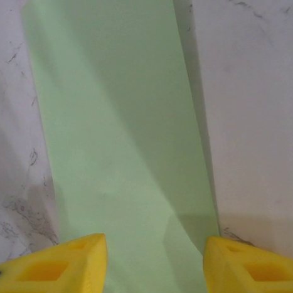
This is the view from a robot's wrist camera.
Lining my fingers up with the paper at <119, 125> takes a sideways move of 0.7 in left.
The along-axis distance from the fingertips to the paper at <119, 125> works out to 1.6 in.
